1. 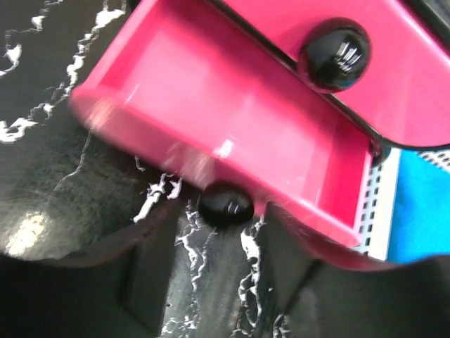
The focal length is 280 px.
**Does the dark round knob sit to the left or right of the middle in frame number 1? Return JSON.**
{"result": "right"}

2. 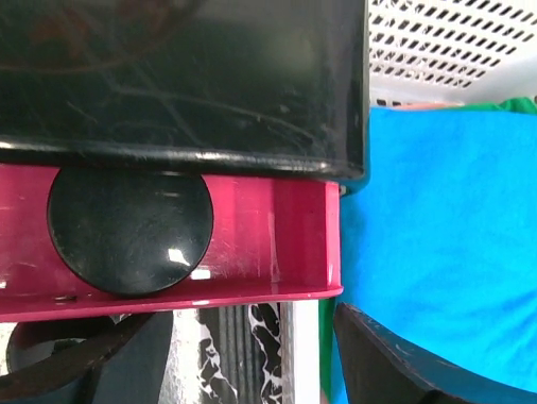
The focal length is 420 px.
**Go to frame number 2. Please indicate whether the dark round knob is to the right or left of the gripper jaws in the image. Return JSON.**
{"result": "left"}

